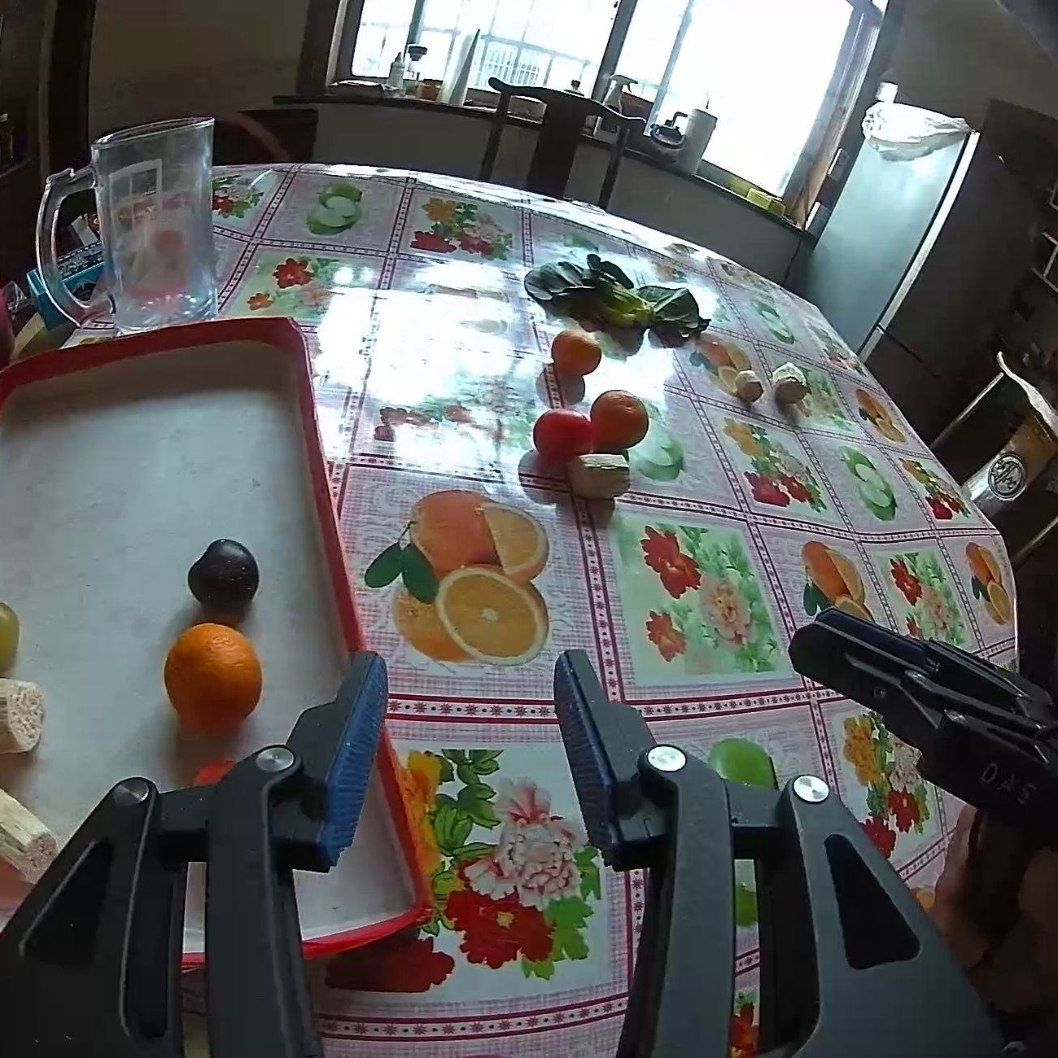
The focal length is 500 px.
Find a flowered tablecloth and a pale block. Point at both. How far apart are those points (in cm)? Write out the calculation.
Flowered tablecloth: at (657, 570), depth: about 24.3 cm
Pale block: at (605, 474), depth: about 24.8 cm
Difference in the image plane: about 5.6 cm
Depth difference = 24.8 - 24.3 = 0.5 cm
Distance = sqrt(difference in the image plane^2 + depth difference^2) = sqrt(5.6^2 + 0.5^2) = 5.6 cm
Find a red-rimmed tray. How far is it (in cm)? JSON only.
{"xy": [312, 457], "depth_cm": 22.0}
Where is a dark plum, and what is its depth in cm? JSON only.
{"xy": [222, 574], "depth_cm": 16.9}
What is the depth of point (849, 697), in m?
0.123
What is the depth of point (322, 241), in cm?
37.3
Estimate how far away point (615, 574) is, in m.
0.235
